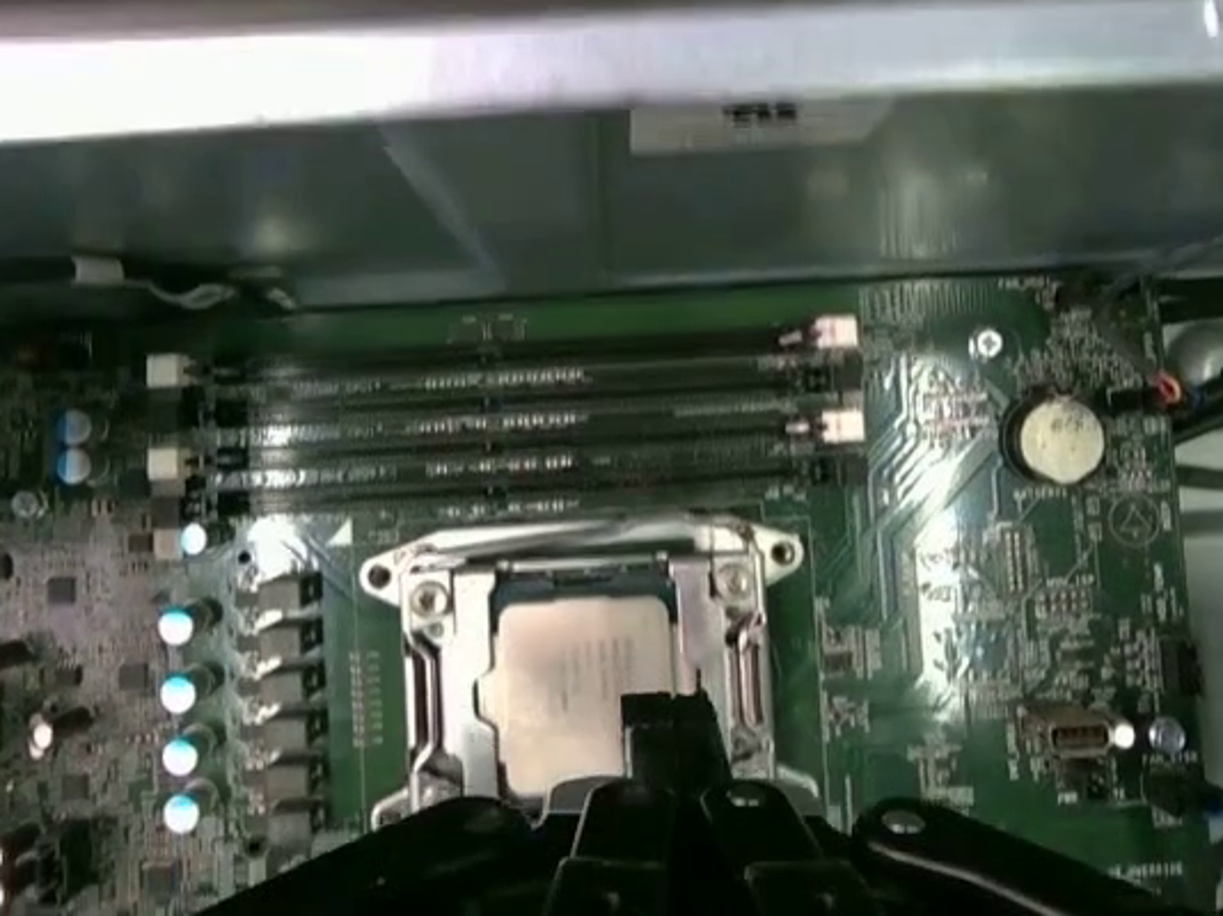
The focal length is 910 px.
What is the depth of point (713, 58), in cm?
6.7
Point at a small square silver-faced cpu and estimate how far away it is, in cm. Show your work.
Pixel: (537, 624)
Edges: (406, 676), (767, 653)
Span in the image = sqrt((767 - 406)**2 + (676 - 653)**2) = 362 px
Real span ~ 8.2 cm
Distance from the camera = focal length * real span / span in the image = 910 * 8.2 / 362 = 20.6 cm
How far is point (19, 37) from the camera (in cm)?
6.7
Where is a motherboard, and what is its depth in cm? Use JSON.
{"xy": [166, 617], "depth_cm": 20.2}
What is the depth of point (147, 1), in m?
0.067
